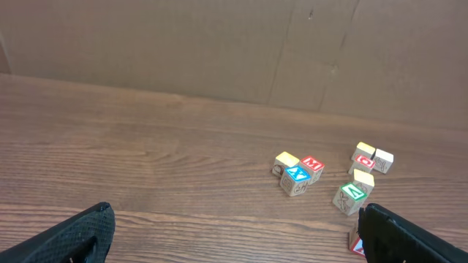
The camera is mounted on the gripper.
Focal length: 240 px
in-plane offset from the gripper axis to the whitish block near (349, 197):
right: 16.0 centimetres / down: 15.4 centimetres
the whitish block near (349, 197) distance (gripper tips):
28.9 centimetres
